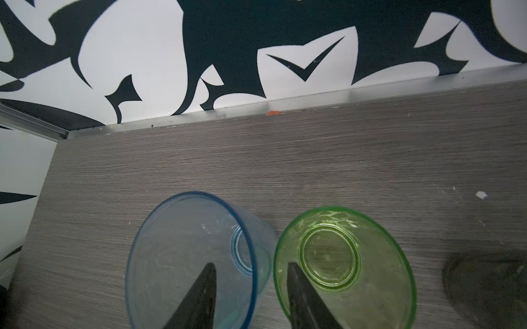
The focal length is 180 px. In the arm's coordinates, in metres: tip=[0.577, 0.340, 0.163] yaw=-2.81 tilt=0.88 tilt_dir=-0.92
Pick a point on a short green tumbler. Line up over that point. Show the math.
Short green tumbler: at (350, 258)
Spot straight below the gripper: (252, 270)
Offset right in the image: about 0.061 m
Offset up in the image: about -0.005 m, after correcting for the viewing angle (in raw pixels, the point is above the landing spot)
Image right, in the arm's axes = (cos(yaw), sin(yaw)) = (cos(-2.81), sin(-2.81)) = (-0.946, -0.326)
Image up, in the arm's axes = (-sin(yaw), cos(yaw)) = (0.326, -0.946)
Move = offset right * image right + offset up * image up = 0.061 * (-0.946, -0.326) + (-0.005) * (0.326, -0.946) = (-0.059, -0.015) m
Goal = tip + move = (0.577, 0.340) + (-0.059, -0.015) = (0.518, 0.325) m
Distance to move = sqrt((-0.059)^2 + (-0.015)^2) = 0.061 m
Lined up before the move (within 0.02 m)? 0.061 >= 0.02, so no
